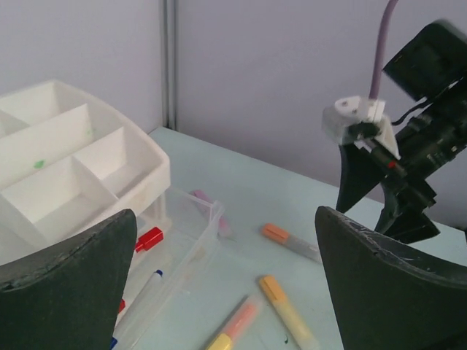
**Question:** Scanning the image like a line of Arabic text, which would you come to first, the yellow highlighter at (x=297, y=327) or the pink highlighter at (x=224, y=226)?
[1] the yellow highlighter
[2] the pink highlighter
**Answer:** 1

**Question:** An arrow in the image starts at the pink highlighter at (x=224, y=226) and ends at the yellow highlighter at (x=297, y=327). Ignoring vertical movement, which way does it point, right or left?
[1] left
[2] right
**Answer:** 2

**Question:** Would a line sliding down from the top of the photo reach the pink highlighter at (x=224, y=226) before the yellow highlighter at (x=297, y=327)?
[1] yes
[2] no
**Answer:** 1

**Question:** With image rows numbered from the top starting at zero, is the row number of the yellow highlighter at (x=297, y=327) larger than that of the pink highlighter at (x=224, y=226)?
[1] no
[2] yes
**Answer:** 2

